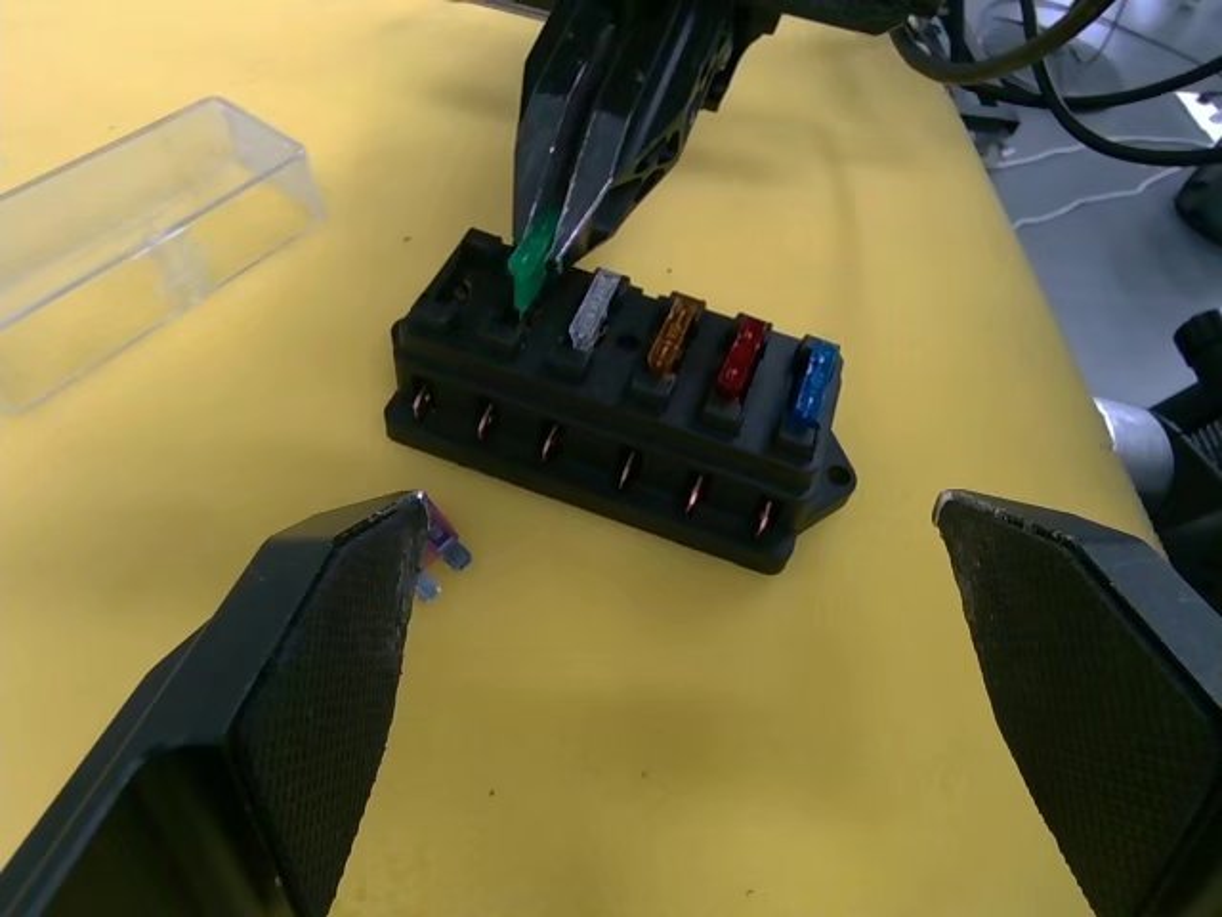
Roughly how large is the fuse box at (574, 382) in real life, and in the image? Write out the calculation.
True size ≈ 11.1 cm
Endpoints: (396, 324), (855, 476)
Apparent size = √((855 - 396)² + (476 - 324)²) = 484 px
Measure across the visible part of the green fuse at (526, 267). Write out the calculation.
True size ≈ 2.0 cm
Endpoints: (517, 311), (538, 218)
Apparent size = √((538 - 517)² + (311 - 218)²) = 95 px
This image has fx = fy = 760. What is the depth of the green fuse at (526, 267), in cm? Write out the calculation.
Depth = focal length · true size / apparent size = 760 · 2.0 / 95 = 16.0 cm
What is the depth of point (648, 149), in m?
0.156
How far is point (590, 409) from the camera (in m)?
0.158
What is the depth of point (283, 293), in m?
0.198
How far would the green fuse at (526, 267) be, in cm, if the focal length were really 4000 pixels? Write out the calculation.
Depth = focal length · true size / apparent size = 4000 · 2.0 / 95 = 84.2 cm
